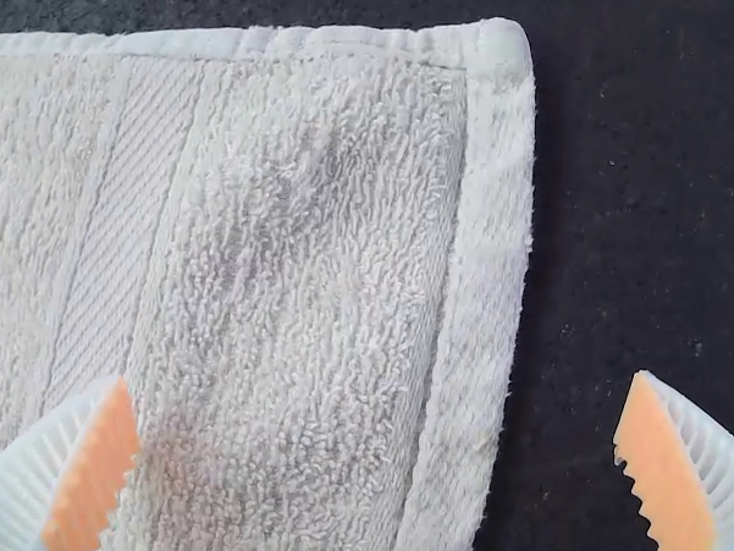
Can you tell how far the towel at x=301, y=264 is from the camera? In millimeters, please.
127 mm
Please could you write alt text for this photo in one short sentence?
The open jaws of a gripper near the corner of an off-white towel on a dark surface.
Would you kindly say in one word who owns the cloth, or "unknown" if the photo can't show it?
Unknown
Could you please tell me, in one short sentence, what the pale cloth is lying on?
The pale cloth is lying on a dark surface.
